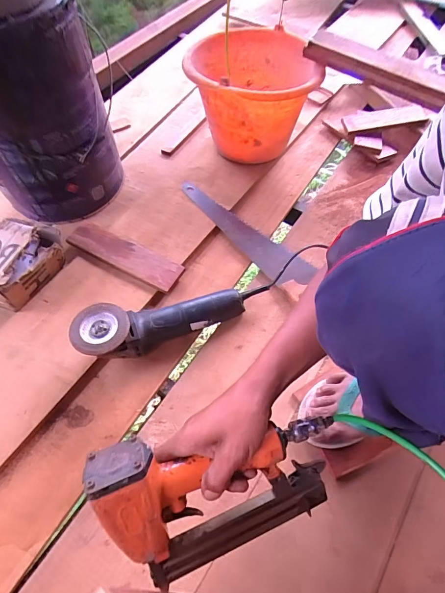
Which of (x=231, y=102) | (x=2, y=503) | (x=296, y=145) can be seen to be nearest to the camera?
(x=2, y=503)

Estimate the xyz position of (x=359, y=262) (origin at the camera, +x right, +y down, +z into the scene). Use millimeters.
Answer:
(80, -20, 212)

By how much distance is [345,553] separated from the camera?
488 mm

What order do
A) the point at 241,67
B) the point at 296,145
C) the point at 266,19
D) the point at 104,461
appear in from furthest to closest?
1. the point at 266,19
2. the point at 296,145
3. the point at 241,67
4. the point at 104,461

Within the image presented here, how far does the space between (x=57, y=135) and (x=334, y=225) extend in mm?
561

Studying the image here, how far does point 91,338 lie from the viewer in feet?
1.834

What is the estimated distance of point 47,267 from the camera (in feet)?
2.225

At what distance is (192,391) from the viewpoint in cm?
60.4

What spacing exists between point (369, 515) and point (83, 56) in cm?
82.0

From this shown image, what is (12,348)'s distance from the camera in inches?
24.66

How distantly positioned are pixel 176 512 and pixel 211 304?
1.103 feet

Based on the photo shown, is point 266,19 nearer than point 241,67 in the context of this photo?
No

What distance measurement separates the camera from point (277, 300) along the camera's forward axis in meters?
0.685

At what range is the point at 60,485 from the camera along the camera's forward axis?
538mm

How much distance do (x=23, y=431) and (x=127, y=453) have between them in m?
0.310

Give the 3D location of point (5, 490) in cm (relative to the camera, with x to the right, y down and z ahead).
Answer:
(-32.0, 28.6, 53.5)

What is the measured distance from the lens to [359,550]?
0.488 meters

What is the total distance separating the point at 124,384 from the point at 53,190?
1.317 ft

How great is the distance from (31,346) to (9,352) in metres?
0.037

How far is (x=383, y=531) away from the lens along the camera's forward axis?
0.496 meters

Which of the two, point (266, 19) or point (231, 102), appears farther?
point (266, 19)

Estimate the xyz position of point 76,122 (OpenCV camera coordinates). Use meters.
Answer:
(-0.257, -0.307, 0.639)

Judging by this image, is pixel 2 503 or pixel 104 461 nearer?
pixel 104 461
